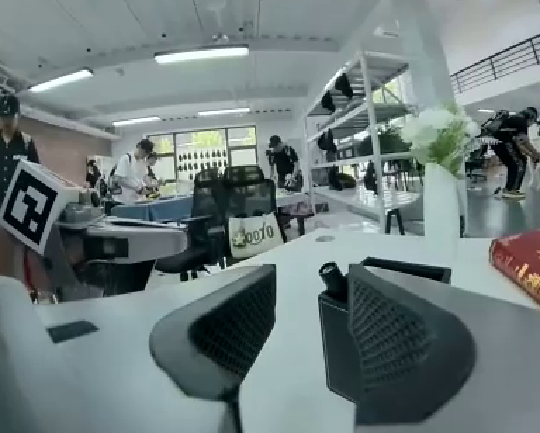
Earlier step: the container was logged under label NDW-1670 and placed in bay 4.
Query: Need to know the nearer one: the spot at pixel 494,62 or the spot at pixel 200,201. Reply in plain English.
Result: The spot at pixel 200,201 sits closer.
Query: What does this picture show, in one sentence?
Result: It is a wide-angle view from a gripper over a white table in a busy, workshop-like room with people in the background.
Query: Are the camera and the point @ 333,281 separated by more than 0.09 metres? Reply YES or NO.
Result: YES
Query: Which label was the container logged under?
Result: NDW-1670
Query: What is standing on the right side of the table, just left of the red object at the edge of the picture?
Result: A white vase with pale flowers
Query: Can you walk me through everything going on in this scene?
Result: A gripper with two dark, textured fingers reaches over a white table that holds a black box, a white vase of pale flowers and a red item with gold lettering. Behind it is a bright, high-ceilinged room with black mesh chairs, a printed tote bag and metal shelving. Several people are standing or bending over in the background, and a black-and-white marker cube is visible on the left.
